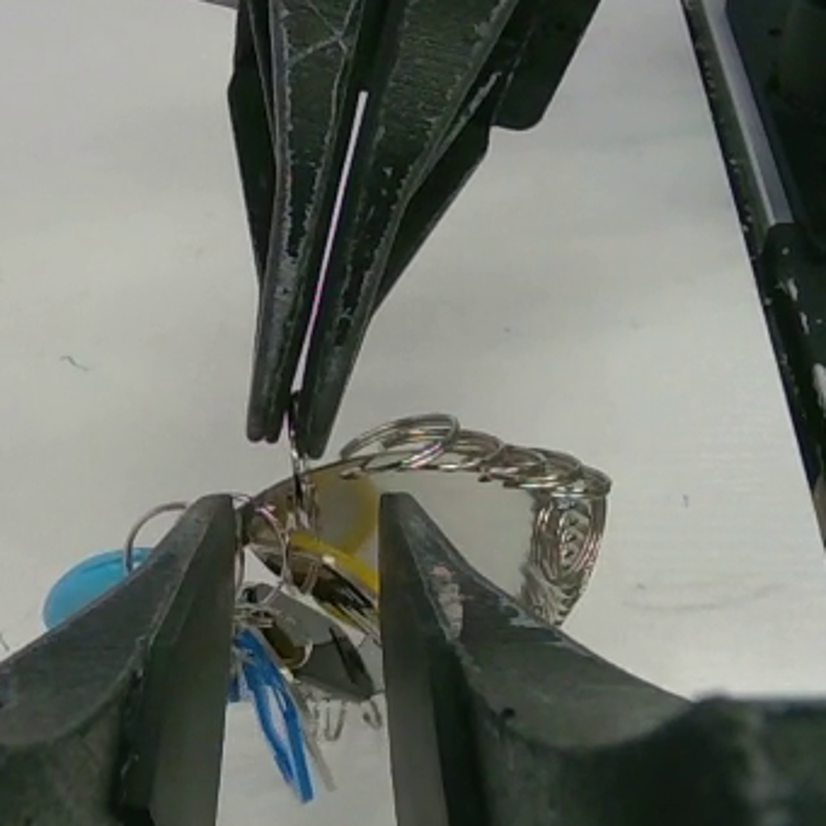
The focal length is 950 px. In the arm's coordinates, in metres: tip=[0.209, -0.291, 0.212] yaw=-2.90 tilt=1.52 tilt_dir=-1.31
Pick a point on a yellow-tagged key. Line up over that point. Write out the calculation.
Yellow-tagged key: pixel (342, 534)
Where the gripper would land: (324, 556)
Gap right in the picture ~ 0.004 m
Gap up in the picture ~ 0.003 m
Picture right, in the arm's axes = (cos(yaw), sin(yaw)) = (cos(-2.90), sin(-2.90)) = (-0.971, -0.239)
Picture up, in the arm's axes = (-sin(yaw), cos(yaw)) = (0.239, -0.971)
Move = gap right * picture right + gap up * picture up = 0.004 * (-0.971, -0.239) + 0.003 * (0.239, -0.971) = (-0.003, -0.004) m
Target = tip + move = (0.209, -0.291) + (-0.003, -0.004) = (0.206, -0.295) m
Length of the move = sqrt((-0.003)**2 + (-0.004)**2) = 0.005 m
Lined up to begin with (within 0.02 m)? 0.005 < 0.02, so yes
